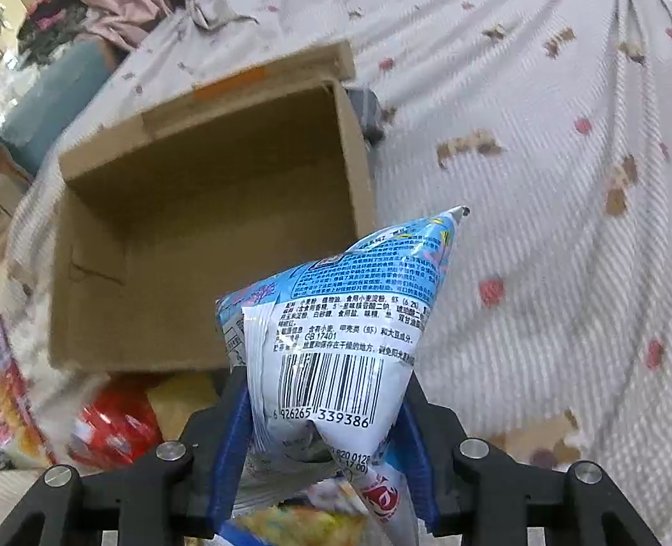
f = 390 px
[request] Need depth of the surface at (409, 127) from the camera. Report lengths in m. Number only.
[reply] 0.411
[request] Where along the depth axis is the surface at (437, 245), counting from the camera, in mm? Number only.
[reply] 115
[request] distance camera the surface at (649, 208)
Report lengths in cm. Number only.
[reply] 24.9
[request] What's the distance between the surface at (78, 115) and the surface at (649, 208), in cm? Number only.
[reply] 88.2
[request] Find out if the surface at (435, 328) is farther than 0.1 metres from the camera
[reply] yes
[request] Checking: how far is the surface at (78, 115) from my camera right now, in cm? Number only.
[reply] 60.3
